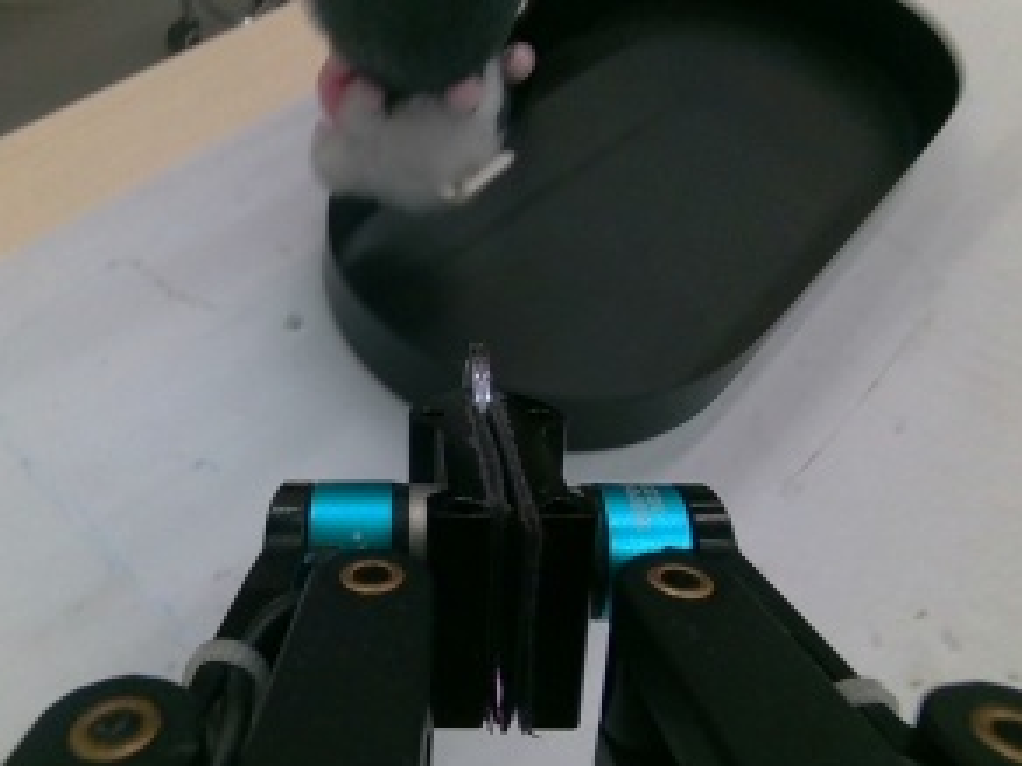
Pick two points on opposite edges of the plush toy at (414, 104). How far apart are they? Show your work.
Actual size ~ 5.1 cm
Edges: (323, 104), (505, 104)
Size in pixels = 505 - 323 = 182 px
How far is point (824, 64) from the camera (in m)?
0.346
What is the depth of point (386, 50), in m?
0.184
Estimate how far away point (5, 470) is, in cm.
22.1
